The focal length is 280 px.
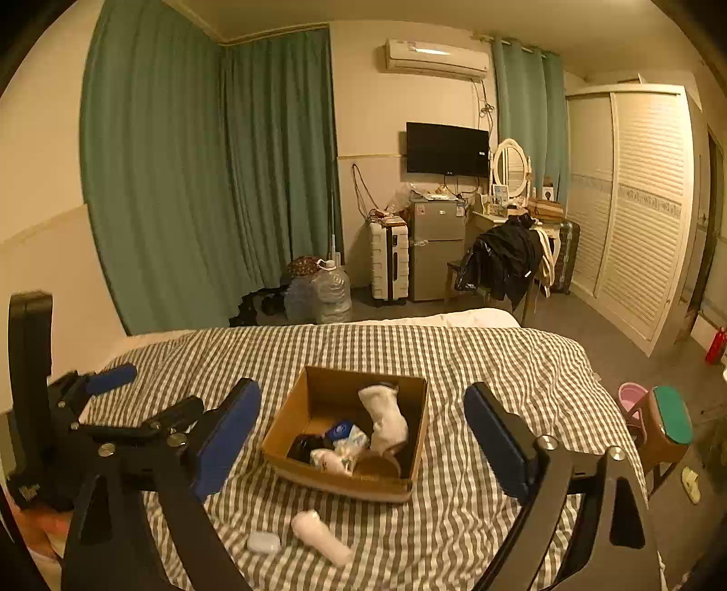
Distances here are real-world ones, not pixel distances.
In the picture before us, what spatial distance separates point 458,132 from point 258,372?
7.537 feet

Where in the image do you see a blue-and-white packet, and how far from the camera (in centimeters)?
(344,431), 44.2 centimeters

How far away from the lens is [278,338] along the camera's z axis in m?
0.703

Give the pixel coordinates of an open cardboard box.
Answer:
(420, 409)

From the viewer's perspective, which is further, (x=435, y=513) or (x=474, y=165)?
(x=474, y=165)

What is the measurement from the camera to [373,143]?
2.017 metres

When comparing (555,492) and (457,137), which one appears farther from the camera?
(457,137)

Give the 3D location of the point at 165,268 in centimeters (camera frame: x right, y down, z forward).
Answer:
(-104.1, -19.3, 120.0)

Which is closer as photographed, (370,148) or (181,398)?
(181,398)

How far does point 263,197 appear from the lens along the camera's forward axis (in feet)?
7.143

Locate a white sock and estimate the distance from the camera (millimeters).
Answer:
[386, 418], 415 millimeters

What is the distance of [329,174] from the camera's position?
2.190m

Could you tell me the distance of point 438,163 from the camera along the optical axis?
6.728 ft

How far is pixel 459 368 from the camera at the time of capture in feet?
1.955

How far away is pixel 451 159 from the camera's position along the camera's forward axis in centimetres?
203.3

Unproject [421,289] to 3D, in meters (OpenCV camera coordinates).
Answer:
(0.456, -0.124, 2.177)

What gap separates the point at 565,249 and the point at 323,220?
2.210 meters

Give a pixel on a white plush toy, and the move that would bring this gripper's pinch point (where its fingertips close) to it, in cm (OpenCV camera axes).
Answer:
(329, 460), offset (-5.3, 19.7, 24.4)

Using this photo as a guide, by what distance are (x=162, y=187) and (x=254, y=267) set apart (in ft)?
4.362

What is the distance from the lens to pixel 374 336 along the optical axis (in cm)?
68.5

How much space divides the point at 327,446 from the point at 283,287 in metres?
2.248

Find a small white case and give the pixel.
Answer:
(264, 542)
